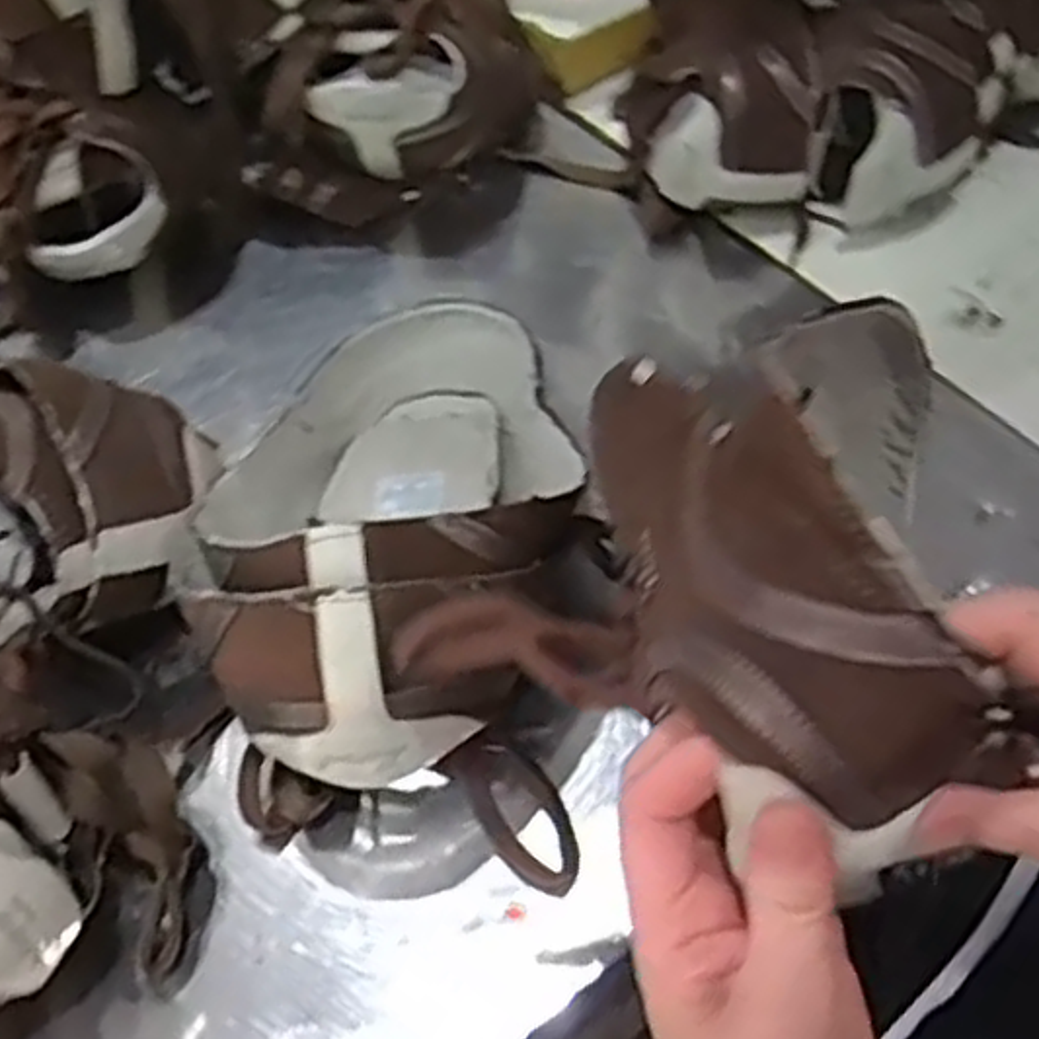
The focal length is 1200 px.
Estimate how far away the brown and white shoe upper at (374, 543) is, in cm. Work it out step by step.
Edge pixels: (510, 315), (510, 869)
Real size ≈ 24.4 cm
Size in pixels = 869 - 315 = 554 px
Distance from the camera = focal length * real size / size in pixels = 1200 * 24.4 / 554 = 52.9 cm
